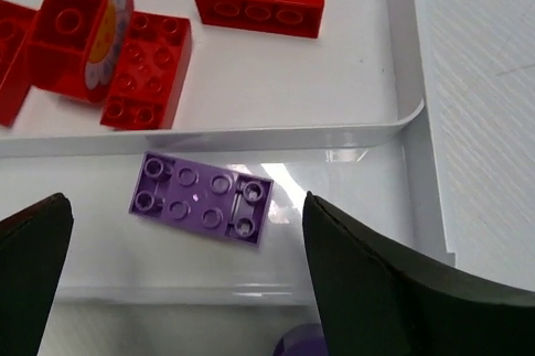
> Suppose an object were set at the exact midpoint of the flat purple brick at pixel (x=201, y=197) and the red bricks at pixel (x=73, y=53). Would it show up left of the flat purple brick at pixel (x=201, y=197) in the image?
Yes
> Suppose a straight sweep across the picture passes the red bricks at pixel (x=73, y=53) and then the flat purple brick at pixel (x=201, y=197). Does it end on the left or right side?
Right
